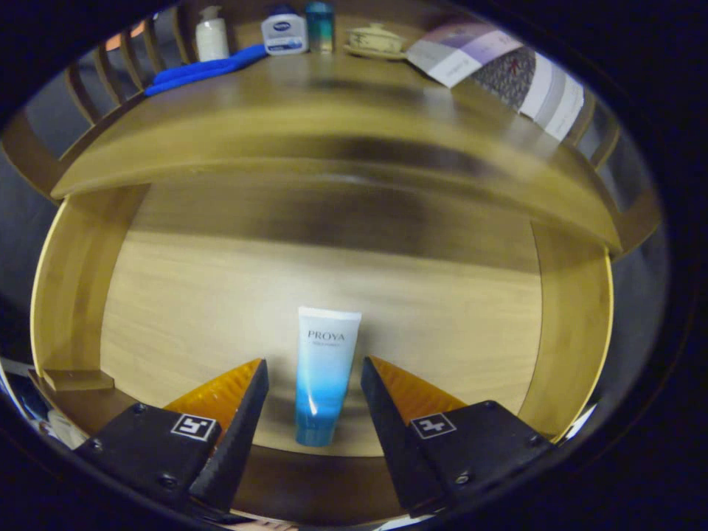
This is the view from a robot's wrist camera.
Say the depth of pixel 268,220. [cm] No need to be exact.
21
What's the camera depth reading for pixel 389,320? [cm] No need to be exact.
19
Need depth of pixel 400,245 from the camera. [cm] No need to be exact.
21
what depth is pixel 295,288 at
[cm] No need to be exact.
19
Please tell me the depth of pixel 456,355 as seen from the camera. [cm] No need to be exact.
18
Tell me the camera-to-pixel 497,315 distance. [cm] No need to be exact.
20
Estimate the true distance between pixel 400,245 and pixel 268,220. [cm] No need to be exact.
12
